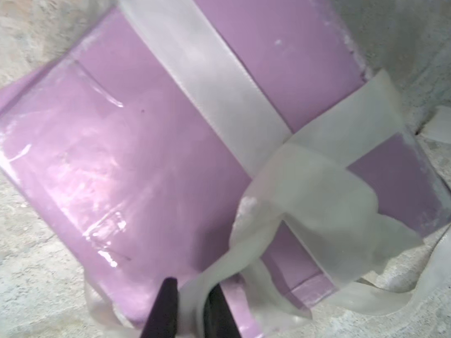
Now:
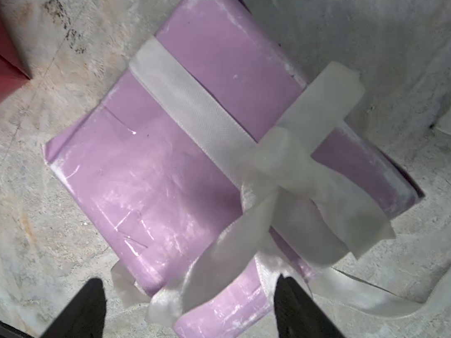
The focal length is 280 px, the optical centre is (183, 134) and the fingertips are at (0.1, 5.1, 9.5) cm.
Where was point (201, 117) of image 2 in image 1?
[222, 91]
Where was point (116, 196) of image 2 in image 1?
[89, 192]
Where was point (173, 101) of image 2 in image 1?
[183, 64]
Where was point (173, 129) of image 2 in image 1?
[180, 104]
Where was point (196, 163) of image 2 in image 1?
[207, 153]
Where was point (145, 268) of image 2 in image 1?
[124, 285]
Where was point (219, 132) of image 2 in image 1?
[245, 116]
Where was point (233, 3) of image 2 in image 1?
out of view
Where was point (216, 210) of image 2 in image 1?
[229, 215]
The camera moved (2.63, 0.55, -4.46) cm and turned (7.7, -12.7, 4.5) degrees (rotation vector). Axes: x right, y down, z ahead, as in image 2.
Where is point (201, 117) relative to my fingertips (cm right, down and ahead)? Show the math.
In image 1: (222, 91)
Lens distortion: small
Corrected for the turn = (222, 91) rotated by (-7.7, 12.7, -4.5) degrees = (285, 122)
Disparity in x = 285 − 201 = 84 px
Pixels from centre = 285 − 183 = 102 px
Depth = (focal length × move right − pixels from centre × move ahead) ÷ disparity = (280 × 2.63 − 102 × (-4.46)) ÷ 84 = (736.4 − (-454.92)) ÷ 84 = 1191.32 ÷ 84 = 14.2 cm
Right of the camera = (x − centre x) × depth ÷ focal length = (201 − 183) × 14.2 ÷ 280 = 0.9 cm
Down from the camera = (y − centre y) × depth ÷ focal length = (117 − 134) × 14.2 ÷ 280 = -0.9 cm
From the fingertips = (right, down, depth) − fingertips = (0.9, -0.9, 14.2) − (0.1, 5.1, 9.5) = (0.8, -6.0, 4.7) cm
Between the fingers? no
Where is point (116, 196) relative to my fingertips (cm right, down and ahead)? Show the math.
In image 1: (89, 192)
Lens distortion: small
Corrected for the turn = (89, 192) rotated by (-7.7, 12.7, -4.5) degrees = (158, 234)
Disparity in x = 158 − 116 = 42 px
Pixels from centre = 158 − 183 = -25 px
Depth = (focal length × move right − pixels from centre × move ahead) ÷ disparity = (280 × 2.63 − (-25) × (-4.46)) ÷ 42 = (736.4 − 111.5) ÷ 42 = 624.9 ÷ 42 = 14.9 cm
Right of the camera ≈ -3.5 cm
Down from the camera ≈ 3.1 cm
From the fingertips = (right, down, depth) − fingertips = (-3.5, 3.1, 14.9) − (0.1, 5.1, 9.5) = (-3.6, -2.0, 5.4) cm
Between the fingers? no
